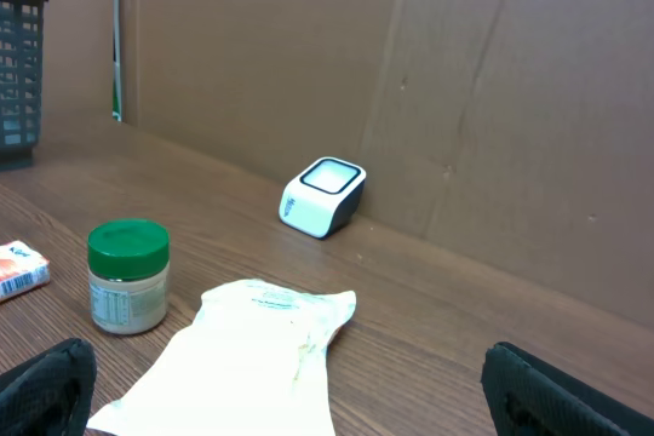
From the camera, how far is the white barcode scanner? Answer in a sentence. Answer: It's about 0.570 metres away.
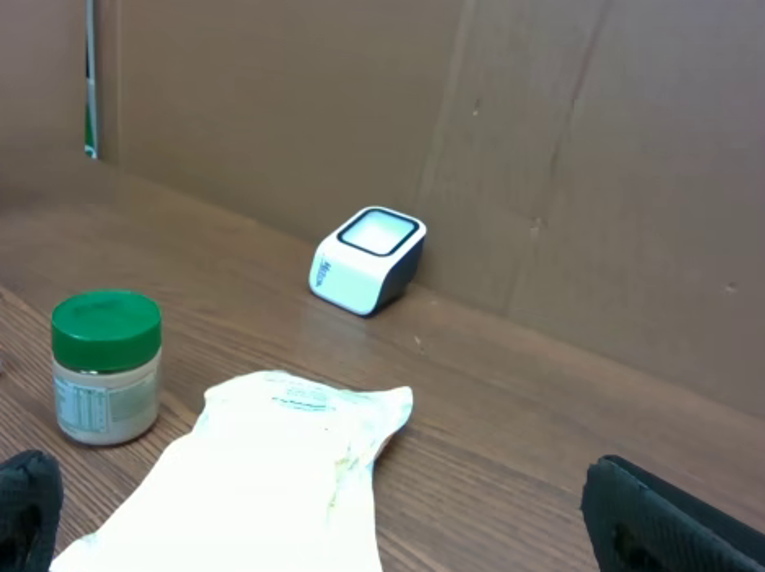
From the camera, how far is the white barcode scanner? Answer in a sentence. Answer: It's about 0.570 metres away.
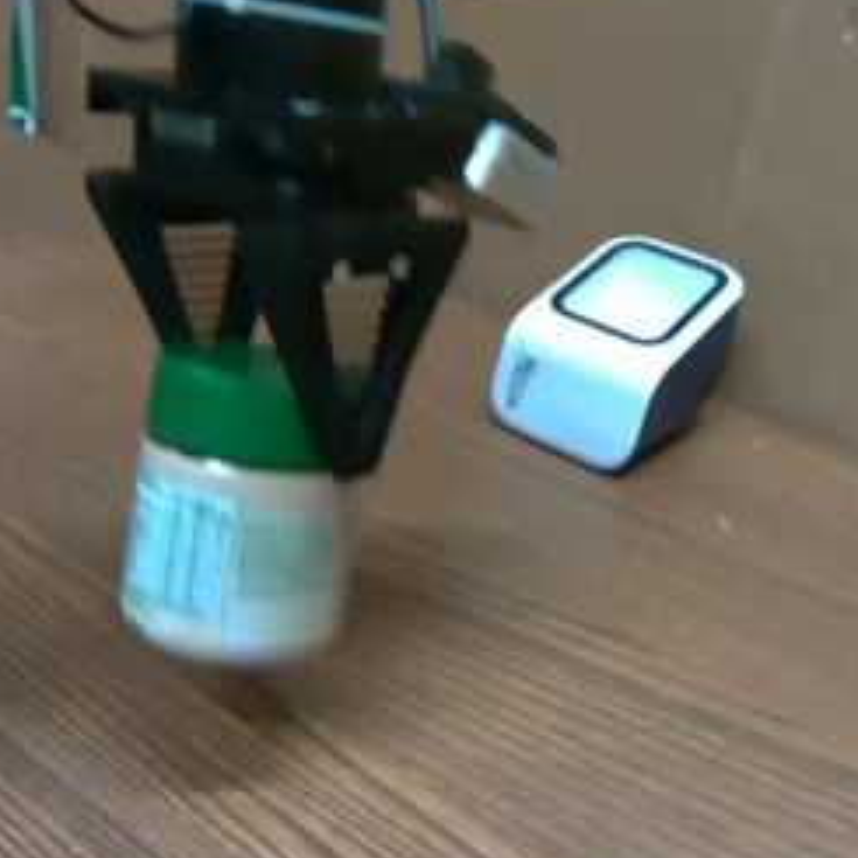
From the camera, how far is the green lid? Answer in a sentence. Answer: It's about 0.308 metres away.
